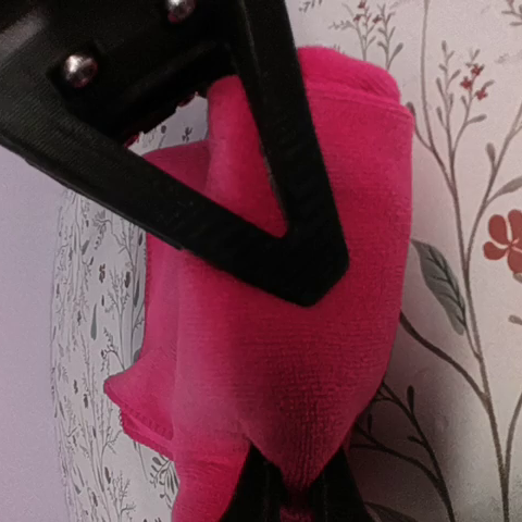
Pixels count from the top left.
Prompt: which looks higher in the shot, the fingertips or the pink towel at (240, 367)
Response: The pink towel at (240, 367)

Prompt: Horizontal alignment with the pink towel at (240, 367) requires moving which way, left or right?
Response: Left

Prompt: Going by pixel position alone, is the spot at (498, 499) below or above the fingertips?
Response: Below

